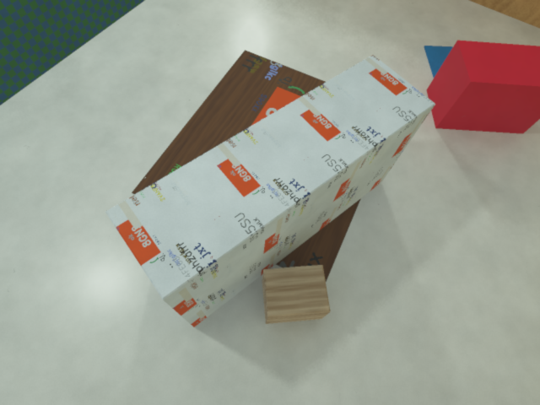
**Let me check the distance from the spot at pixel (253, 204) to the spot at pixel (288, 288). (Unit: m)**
about 0.098 m

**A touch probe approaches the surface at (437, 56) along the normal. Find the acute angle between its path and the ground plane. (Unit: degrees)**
about 90°

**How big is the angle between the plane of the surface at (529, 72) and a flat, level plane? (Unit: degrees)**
about 0°

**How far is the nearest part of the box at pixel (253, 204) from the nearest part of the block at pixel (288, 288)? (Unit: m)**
about 0.005 m

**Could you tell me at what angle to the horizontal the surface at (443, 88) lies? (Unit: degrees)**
about 90°

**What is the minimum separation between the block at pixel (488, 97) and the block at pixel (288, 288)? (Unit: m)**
about 0.254 m

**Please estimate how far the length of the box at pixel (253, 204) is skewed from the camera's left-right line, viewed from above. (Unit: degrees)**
about 39°

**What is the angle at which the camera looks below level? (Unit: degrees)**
about 63°

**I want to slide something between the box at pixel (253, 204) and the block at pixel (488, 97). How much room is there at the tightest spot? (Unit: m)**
about 0.115 m

